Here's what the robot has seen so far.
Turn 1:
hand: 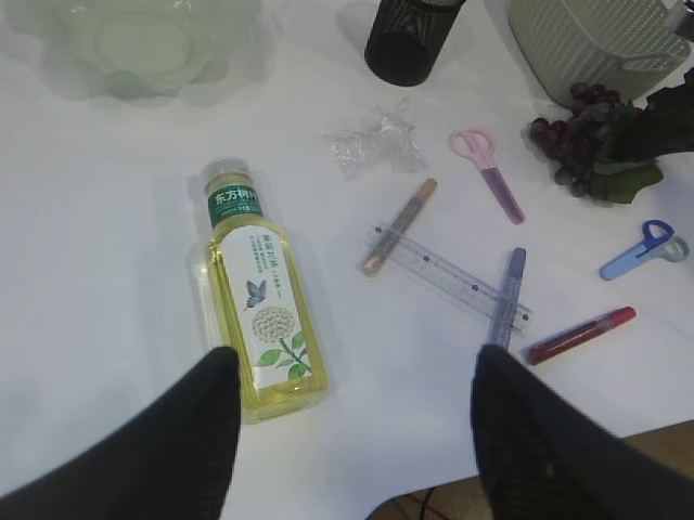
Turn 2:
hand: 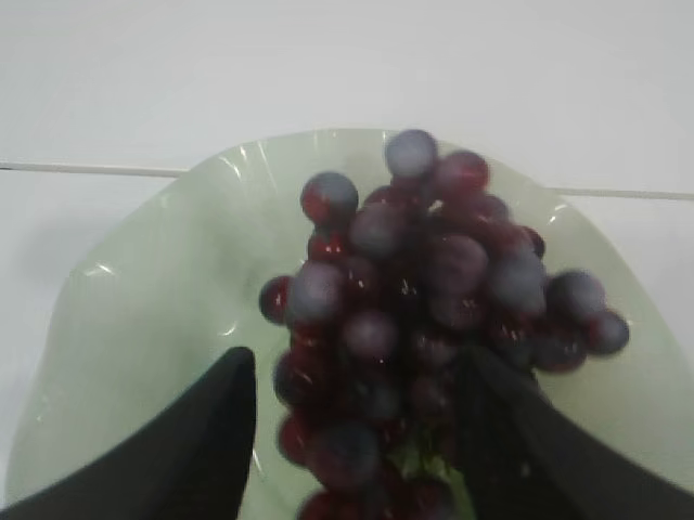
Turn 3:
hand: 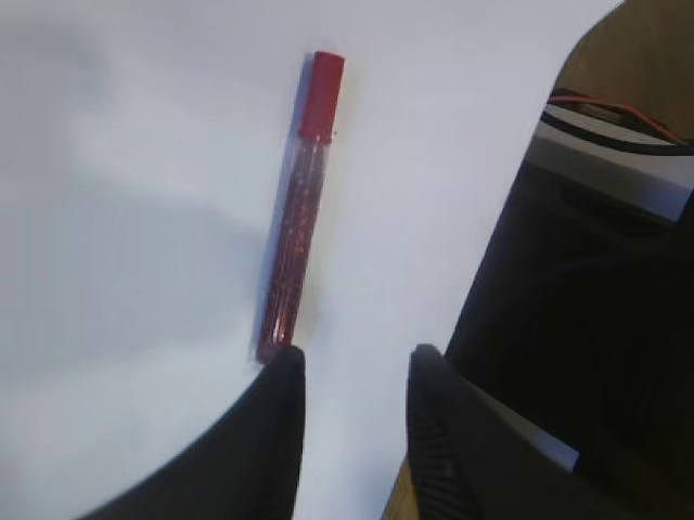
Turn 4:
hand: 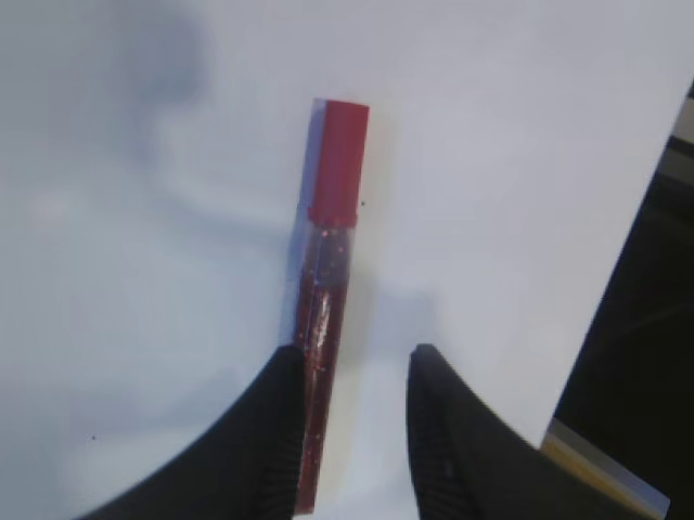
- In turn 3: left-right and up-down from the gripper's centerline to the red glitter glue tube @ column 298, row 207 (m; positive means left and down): 0.02, -0.01
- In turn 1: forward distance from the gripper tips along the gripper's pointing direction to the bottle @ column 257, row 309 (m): 0.22
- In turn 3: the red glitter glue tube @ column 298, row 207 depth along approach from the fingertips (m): 0.10
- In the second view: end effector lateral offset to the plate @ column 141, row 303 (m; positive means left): 0.08
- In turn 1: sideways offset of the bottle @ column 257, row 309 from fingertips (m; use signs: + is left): 0.06
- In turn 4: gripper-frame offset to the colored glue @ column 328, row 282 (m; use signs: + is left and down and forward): 0.01, -0.01, 0.03
